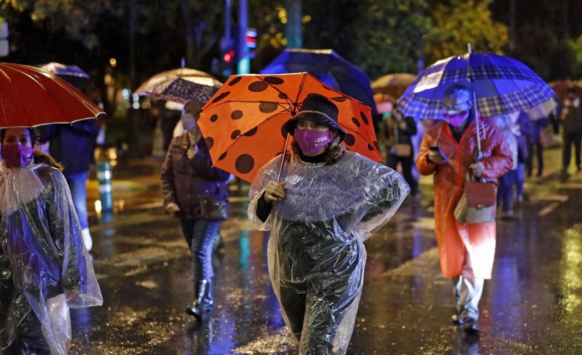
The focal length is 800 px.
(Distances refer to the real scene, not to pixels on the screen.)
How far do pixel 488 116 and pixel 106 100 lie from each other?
3168 centimetres

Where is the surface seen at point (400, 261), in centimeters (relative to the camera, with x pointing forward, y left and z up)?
(916, -125, -96)

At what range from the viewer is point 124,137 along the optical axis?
33.3 m

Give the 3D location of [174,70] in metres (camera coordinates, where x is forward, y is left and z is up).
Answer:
(8.84, 1.29, 1.18)

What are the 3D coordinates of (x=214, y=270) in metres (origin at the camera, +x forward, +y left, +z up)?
(8.55, 0.81, -0.99)

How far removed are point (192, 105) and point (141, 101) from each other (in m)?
53.5

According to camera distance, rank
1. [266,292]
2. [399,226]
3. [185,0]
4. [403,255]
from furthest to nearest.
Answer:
[185,0] → [399,226] → [403,255] → [266,292]

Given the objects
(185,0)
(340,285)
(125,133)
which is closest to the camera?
(340,285)

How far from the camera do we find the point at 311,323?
4.20m

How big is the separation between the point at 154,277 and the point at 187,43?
66.6 ft

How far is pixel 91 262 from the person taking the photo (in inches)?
183

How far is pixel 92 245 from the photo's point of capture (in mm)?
10047

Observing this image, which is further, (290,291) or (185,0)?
(185,0)

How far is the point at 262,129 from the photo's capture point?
15.6 ft

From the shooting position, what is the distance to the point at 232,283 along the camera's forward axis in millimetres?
8039

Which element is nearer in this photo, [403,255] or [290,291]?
[290,291]

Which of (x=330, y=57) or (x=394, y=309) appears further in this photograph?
(x=330, y=57)

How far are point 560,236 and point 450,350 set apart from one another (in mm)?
5458

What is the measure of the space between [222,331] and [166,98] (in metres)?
2.37

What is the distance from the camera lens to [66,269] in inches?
175

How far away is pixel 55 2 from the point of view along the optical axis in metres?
18.2

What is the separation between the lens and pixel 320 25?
80.6ft

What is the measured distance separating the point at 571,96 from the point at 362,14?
7.47m
